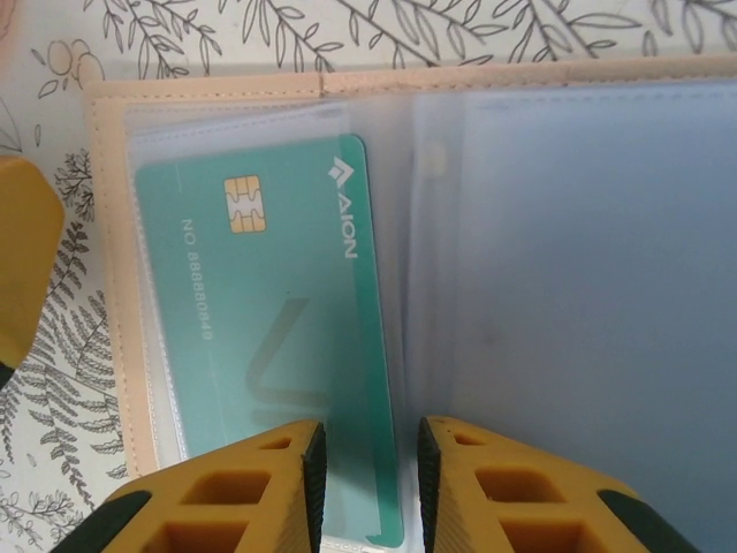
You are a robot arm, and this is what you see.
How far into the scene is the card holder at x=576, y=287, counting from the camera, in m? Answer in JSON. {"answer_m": 0.079}
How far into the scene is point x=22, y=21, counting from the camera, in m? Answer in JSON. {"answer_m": 0.114}
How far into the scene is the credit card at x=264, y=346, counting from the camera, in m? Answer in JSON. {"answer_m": 0.100}
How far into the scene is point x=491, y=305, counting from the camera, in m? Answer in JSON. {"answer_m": 0.085}
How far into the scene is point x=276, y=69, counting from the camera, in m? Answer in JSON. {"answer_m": 0.092}
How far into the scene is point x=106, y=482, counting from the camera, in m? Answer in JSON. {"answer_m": 0.143}
